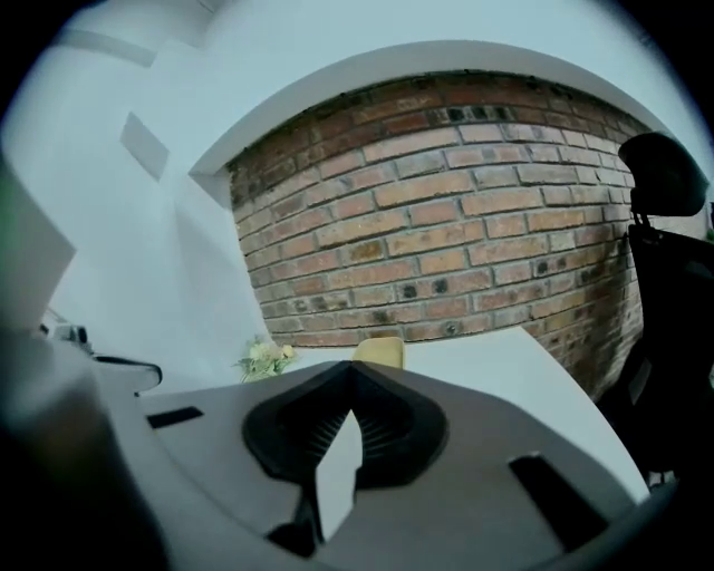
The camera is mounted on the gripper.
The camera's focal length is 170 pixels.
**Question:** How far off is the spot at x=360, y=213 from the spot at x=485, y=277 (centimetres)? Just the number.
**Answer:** 34.3

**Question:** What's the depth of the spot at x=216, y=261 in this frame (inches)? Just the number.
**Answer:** 17.4

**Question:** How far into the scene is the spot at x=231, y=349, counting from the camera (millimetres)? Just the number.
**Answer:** 441

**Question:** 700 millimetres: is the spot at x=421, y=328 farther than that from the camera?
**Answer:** nope

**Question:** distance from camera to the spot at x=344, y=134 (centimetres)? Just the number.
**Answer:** 35.2

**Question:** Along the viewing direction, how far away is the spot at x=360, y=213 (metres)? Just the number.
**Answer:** 0.394

